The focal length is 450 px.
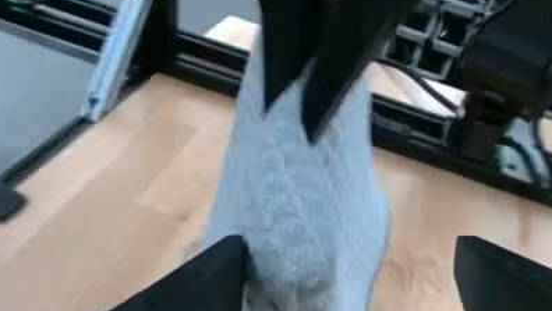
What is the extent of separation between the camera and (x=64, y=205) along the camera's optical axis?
0.369 metres

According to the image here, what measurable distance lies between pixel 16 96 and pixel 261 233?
6.383 ft

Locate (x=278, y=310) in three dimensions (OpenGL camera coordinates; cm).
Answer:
(0.1, -3.8, -10.8)

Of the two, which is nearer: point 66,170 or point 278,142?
point 278,142

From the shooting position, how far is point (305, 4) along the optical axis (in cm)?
10.9

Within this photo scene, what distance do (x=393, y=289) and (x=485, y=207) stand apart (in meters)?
0.155

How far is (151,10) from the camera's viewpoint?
1.574 feet

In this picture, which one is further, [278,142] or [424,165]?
[424,165]

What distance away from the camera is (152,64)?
0.518 m

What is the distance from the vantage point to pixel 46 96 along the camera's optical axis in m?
1.810

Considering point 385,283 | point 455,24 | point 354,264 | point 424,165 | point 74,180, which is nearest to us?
point 354,264

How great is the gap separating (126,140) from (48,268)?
14.9 cm

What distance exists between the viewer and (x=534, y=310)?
7.2cm

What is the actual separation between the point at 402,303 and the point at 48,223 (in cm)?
27.8

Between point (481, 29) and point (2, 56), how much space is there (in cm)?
207.8

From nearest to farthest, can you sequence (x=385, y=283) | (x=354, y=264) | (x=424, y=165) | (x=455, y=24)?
(x=354, y=264)
(x=385, y=283)
(x=424, y=165)
(x=455, y=24)

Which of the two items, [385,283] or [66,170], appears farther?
[66,170]

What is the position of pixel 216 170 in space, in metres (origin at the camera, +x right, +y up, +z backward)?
(-0.054, -0.015, -0.424)

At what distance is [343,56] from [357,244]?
6.4cm

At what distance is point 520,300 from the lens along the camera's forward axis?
0.248 ft

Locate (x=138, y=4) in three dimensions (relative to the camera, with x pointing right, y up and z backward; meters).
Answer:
(-0.134, 0.148, -0.462)

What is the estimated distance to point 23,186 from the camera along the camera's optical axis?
0.379 m

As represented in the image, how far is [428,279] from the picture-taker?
358 mm
